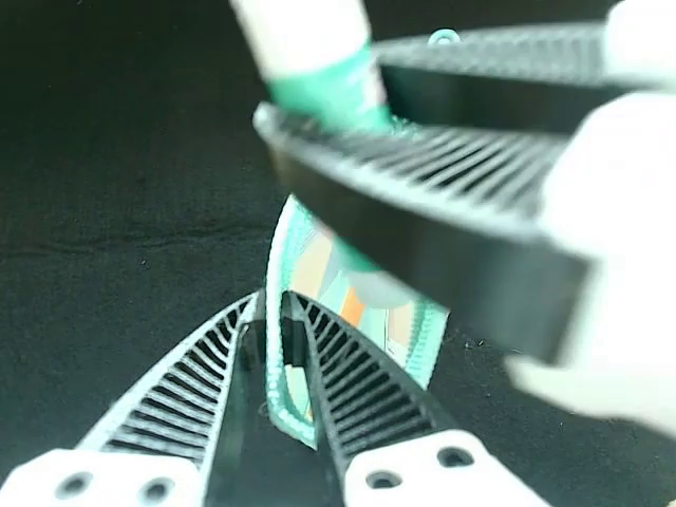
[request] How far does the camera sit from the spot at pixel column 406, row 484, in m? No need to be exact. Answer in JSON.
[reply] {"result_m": 0.07}
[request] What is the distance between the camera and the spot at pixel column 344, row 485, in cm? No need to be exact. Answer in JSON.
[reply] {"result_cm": 8}
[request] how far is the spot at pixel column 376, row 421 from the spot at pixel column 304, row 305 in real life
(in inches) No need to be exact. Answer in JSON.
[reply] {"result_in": 2}
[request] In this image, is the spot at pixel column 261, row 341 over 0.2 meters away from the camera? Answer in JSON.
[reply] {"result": false}
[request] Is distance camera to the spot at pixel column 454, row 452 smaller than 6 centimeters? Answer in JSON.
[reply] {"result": false}
